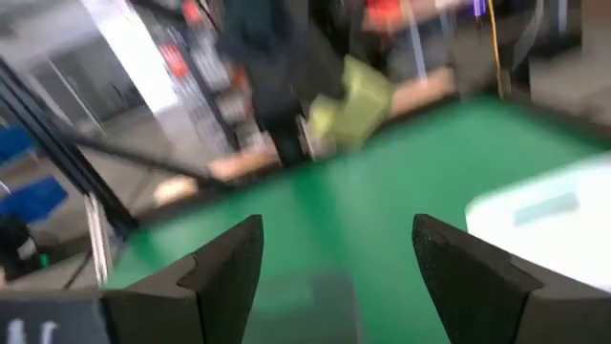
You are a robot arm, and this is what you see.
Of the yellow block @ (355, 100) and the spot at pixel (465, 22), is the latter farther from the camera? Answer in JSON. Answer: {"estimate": true}
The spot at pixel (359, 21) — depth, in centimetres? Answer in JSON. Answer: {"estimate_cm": 19.6}
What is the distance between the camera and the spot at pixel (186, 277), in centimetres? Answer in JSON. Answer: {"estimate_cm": 6.2}
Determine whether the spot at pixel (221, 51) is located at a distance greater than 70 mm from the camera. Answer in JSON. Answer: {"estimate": true}
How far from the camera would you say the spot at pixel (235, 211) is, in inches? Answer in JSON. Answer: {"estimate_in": 20.7}
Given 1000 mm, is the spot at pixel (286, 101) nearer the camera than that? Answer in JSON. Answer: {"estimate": true}
